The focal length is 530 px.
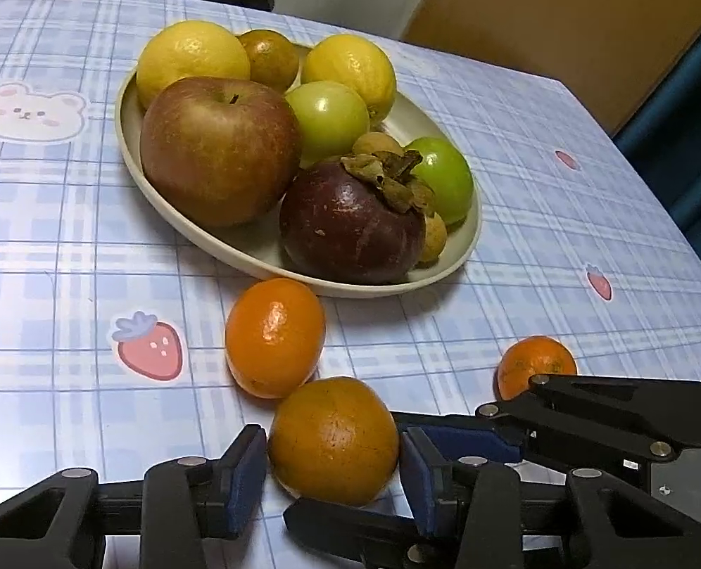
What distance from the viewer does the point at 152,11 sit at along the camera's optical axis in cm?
32.5

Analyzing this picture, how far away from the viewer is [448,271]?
0.746 ft

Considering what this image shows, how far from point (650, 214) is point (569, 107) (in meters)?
0.166

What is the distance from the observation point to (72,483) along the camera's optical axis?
3.32 inches

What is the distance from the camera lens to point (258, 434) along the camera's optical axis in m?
0.136

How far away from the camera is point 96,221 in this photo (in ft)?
0.657

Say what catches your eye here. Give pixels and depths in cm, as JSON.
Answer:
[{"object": "apple", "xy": [219, 148], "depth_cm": 17.6}, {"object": "mangosteen", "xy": [351, 226], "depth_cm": 18.9}, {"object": "cream plate", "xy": [213, 243], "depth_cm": 18.4}, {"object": "brighter orange", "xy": [275, 336], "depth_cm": 16.8}]

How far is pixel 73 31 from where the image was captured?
0.275 metres

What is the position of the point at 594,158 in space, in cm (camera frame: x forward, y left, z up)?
(47.8, -24.5, 12.8)

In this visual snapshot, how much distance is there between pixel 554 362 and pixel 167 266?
16.8 cm

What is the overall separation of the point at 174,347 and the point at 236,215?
0.179 ft

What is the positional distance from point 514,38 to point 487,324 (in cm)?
47.1

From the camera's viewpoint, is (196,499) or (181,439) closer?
(196,499)

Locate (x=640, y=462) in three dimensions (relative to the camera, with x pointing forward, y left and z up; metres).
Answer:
(0.135, -0.088, -0.052)

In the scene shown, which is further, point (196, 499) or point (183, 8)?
point (183, 8)

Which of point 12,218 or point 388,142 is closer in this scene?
point 12,218

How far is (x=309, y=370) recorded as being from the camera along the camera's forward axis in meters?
0.174

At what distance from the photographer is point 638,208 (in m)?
0.458
